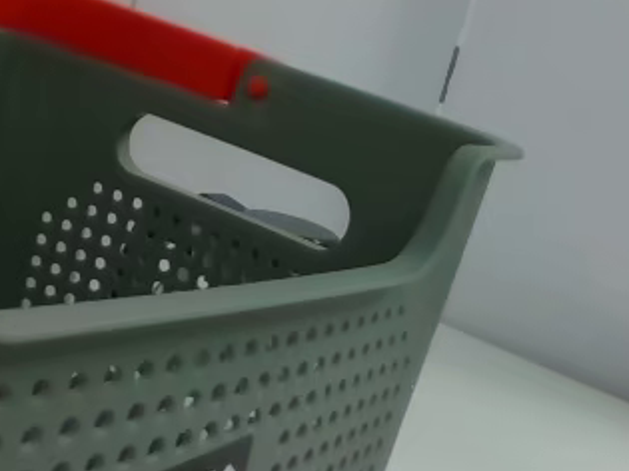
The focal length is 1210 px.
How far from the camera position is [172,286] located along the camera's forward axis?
508mm

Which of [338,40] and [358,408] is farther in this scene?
[338,40]

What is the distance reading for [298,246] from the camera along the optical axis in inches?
18.81

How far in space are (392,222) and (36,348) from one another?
9.64 inches

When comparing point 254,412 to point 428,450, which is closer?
point 254,412

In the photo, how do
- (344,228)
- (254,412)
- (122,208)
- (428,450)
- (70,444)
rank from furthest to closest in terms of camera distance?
(344,228) > (428,450) > (122,208) > (254,412) > (70,444)

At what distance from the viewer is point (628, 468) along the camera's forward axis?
0.73 m

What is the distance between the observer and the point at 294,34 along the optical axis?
74.5 cm

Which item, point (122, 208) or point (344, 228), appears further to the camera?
point (344, 228)

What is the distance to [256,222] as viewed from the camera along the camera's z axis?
49.1 centimetres

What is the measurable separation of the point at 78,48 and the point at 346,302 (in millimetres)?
239

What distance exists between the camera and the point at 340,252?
1.530 ft

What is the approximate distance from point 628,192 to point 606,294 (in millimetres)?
77

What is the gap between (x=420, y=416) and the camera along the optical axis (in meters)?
0.72

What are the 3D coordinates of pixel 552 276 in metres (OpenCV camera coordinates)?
(0.180, 0.031, 0.921)

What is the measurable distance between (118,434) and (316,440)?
0.10 m

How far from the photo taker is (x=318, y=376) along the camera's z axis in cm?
33.5

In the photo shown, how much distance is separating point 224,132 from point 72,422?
26.3 centimetres

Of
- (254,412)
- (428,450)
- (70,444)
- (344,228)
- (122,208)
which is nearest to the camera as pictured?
(70,444)

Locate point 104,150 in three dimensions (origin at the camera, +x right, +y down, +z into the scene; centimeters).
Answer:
(-8.9, -3.6, 52.2)

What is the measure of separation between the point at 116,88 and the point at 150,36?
0.085 feet

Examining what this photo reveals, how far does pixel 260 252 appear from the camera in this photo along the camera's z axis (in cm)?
48.8

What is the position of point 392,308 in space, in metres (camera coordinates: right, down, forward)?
(0.024, 0.022, 0.367)
